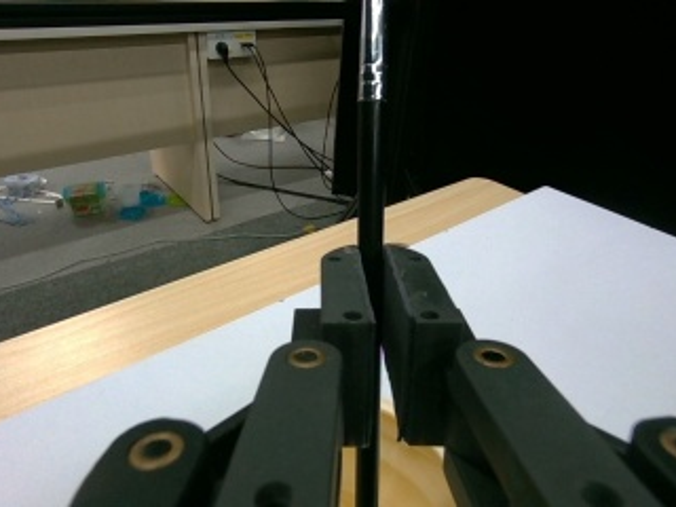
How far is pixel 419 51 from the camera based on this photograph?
4.264 feet

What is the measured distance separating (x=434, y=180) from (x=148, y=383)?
1240 millimetres

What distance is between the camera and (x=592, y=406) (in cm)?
29.4

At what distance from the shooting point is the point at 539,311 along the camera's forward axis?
0.37 meters

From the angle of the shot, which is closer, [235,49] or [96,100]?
[96,100]

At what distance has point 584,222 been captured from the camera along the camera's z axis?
1.643 feet

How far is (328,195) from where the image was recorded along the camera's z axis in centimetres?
199.7

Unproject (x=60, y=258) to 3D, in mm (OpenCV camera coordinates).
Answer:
(-945, 18, 1542)

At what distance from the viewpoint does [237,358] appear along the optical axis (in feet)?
1.01

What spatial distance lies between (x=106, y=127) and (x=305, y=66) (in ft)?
2.36

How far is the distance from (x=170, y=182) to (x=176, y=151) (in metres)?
0.21

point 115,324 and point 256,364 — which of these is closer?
point 256,364

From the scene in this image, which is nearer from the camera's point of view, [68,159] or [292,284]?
[292,284]

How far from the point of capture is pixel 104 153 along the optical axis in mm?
1424

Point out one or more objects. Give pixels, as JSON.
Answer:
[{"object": "black stick", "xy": [370, 191]}]

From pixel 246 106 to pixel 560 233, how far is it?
137.6cm

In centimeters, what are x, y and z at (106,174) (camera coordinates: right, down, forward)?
(-103.5, -35.4, 203.3)

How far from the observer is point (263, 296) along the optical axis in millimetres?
398
